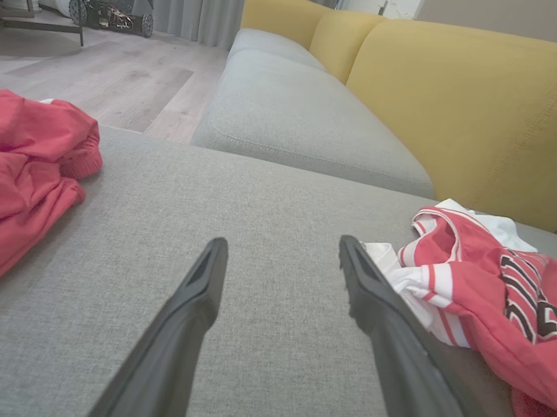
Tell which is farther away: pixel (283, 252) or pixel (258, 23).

pixel (258, 23)

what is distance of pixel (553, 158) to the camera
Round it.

about 54 cm

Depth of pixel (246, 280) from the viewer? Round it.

about 22 cm

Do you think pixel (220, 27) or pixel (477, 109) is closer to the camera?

pixel (477, 109)

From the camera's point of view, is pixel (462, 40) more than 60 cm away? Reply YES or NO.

YES

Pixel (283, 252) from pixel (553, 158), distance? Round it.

about 63 cm

